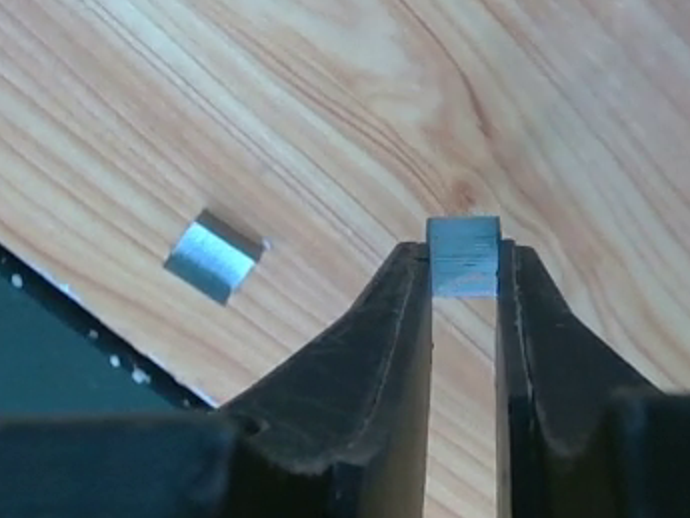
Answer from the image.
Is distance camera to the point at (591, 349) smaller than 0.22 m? Yes.
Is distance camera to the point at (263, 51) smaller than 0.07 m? No.
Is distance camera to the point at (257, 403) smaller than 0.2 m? Yes.
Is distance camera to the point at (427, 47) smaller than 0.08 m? No.
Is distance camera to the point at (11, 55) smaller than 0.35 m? Yes.
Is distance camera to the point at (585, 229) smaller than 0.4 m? Yes.
